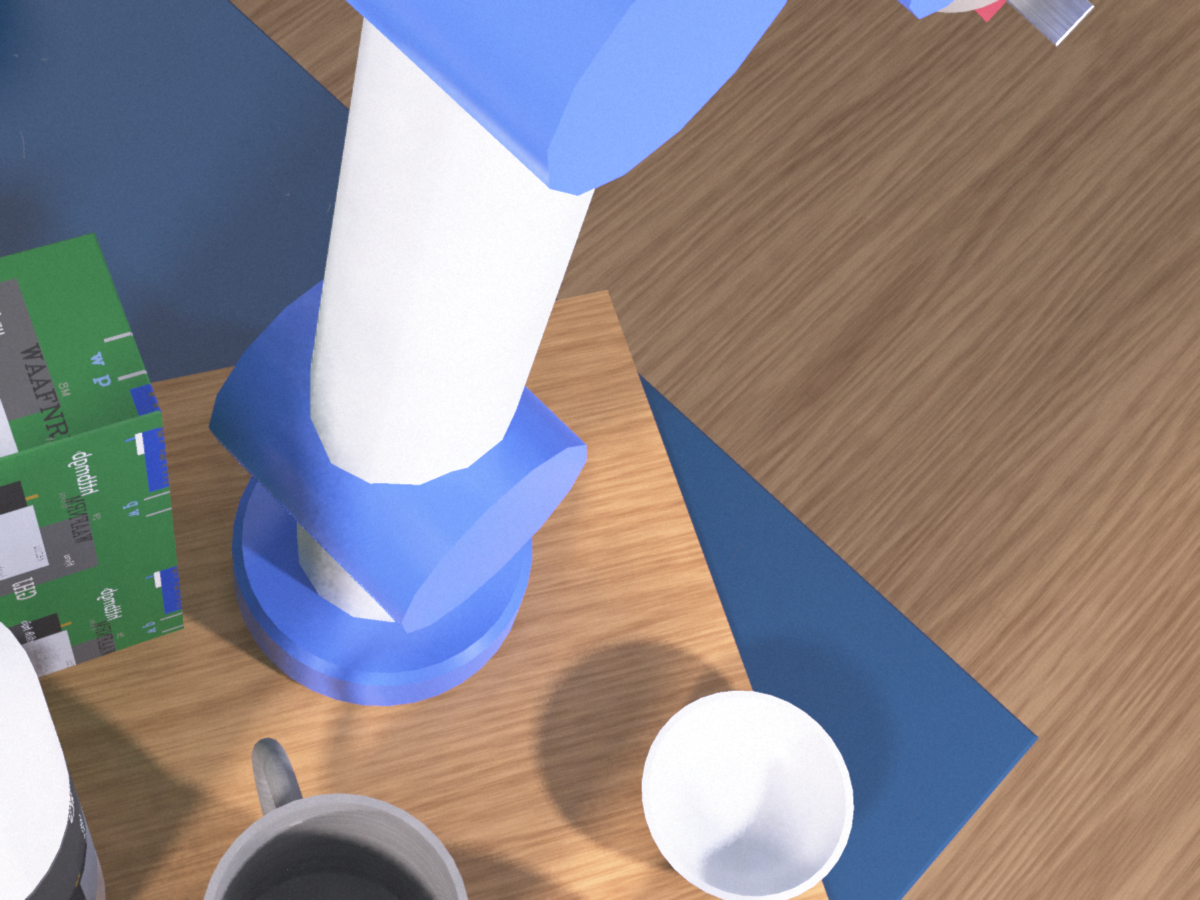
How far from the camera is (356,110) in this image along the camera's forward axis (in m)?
0.503

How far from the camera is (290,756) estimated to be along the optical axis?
0.757m

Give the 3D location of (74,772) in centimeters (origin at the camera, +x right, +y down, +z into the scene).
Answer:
(-20.9, 12.8, 74.0)

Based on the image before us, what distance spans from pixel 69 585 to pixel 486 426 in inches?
7.12

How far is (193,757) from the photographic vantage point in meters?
0.750

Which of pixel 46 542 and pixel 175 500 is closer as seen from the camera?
pixel 46 542

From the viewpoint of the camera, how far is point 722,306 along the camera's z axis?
1.713m

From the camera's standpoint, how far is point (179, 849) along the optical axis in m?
0.734

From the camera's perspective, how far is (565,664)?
2.601 feet

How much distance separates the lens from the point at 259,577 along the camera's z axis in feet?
2.460

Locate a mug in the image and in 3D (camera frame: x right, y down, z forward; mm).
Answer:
(330,846), at (-101, 148, 696)

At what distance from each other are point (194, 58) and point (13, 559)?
0.339 meters

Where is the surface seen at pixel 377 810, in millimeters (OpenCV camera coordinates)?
(-77, 124, 642)

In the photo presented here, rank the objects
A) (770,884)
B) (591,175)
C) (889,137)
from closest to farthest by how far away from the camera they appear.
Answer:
(591,175)
(770,884)
(889,137)

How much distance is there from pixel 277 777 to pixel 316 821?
0.022 metres

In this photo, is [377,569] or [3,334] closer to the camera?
[3,334]

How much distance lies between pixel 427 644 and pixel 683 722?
11.1cm

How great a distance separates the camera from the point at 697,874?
2.455ft
